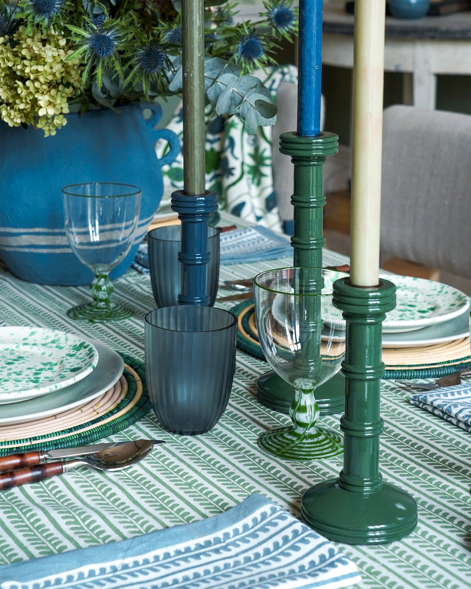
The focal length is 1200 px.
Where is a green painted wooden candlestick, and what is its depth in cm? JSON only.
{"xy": [306, 256], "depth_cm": 108.5}
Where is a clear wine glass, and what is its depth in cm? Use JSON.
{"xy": [299, 353], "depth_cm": 99.0}
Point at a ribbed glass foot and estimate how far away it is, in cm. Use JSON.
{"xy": [302, 443], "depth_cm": 103.0}
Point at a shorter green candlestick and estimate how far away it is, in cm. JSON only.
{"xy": [362, 431], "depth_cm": 89.7}
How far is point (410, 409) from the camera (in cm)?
110.9
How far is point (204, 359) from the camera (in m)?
1.019
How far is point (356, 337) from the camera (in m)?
0.886
